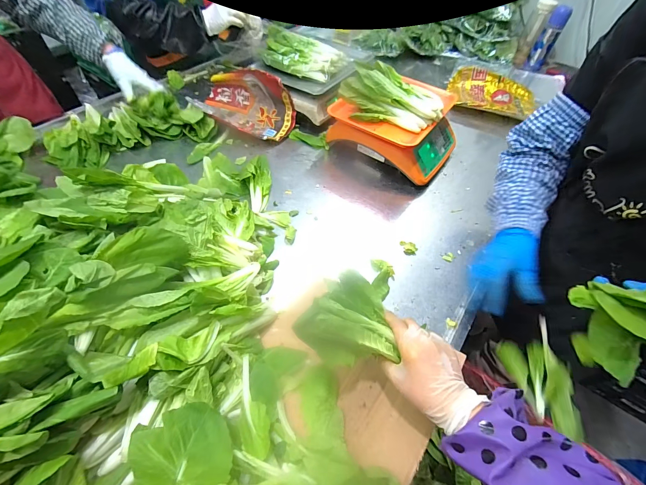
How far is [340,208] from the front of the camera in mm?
690

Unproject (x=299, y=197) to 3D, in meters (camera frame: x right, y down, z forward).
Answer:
(-0.054, -0.103, 0.697)

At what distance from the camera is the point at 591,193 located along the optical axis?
487mm

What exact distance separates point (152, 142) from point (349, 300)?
69.0 cm

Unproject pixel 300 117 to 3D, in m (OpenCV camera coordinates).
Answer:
(-0.064, -0.353, 0.860)

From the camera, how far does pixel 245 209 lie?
0.595 meters

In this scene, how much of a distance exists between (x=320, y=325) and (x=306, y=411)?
0.171 m

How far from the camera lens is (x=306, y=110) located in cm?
81.3

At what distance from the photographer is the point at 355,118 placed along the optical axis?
70.8 cm

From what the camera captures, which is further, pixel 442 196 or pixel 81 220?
pixel 442 196

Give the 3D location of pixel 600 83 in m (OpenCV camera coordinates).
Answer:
(0.412, -0.235, 0.450)

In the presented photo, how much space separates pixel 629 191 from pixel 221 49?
1.026m

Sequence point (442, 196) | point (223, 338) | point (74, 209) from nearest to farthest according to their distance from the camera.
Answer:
point (223, 338) < point (74, 209) < point (442, 196)

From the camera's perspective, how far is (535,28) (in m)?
1.104

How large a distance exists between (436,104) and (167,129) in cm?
65.8

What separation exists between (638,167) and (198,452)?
2.159ft

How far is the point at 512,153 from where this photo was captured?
0.570 metres

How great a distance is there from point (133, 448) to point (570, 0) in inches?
65.70

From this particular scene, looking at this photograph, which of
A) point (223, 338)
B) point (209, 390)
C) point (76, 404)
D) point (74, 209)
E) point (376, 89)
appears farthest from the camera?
point (376, 89)

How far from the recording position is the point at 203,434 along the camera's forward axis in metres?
0.359

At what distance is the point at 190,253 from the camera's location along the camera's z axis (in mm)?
464

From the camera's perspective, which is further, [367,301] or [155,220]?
[155,220]

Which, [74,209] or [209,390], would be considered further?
[74,209]
